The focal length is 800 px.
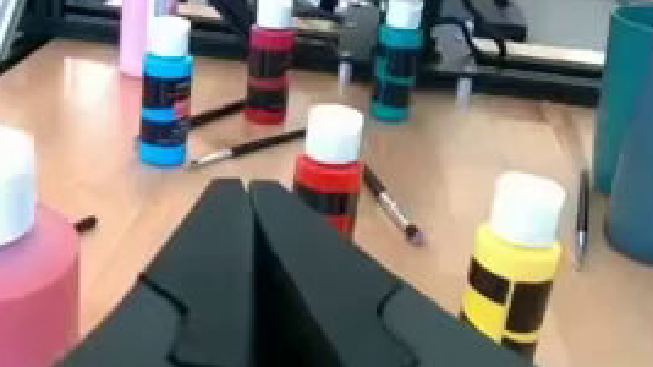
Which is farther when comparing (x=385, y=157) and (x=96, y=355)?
(x=385, y=157)

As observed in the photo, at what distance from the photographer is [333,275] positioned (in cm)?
8.0

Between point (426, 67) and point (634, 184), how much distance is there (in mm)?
274

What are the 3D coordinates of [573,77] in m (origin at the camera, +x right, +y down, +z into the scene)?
(0.224, -0.101, 0.782)

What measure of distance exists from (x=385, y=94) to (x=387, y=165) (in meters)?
0.09

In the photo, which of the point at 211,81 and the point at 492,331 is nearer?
the point at 492,331

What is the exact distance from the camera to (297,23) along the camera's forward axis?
35.44 inches

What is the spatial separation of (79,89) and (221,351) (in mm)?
628

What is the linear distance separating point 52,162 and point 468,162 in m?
0.30

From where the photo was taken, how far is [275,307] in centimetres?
8.5

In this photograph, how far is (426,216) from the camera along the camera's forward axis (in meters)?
0.53

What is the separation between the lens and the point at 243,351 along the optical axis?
0.215 ft

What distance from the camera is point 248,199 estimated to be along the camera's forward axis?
98mm

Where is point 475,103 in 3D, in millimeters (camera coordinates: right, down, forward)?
(127, -72, 730)

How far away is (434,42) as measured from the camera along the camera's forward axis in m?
0.75

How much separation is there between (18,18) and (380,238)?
418 millimetres

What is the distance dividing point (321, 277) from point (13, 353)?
134 mm

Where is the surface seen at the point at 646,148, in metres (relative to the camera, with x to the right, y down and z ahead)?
(0.179, -0.023, 0.494)

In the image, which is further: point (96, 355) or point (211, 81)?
point (211, 81)

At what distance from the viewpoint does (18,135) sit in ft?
0.62

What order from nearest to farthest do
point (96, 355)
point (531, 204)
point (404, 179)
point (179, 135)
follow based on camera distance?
point (96, 355) < point (531, 204) < point (179, 135) < point (404, 179)

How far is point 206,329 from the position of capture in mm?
67

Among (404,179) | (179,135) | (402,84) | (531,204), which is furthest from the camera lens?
(402,84)
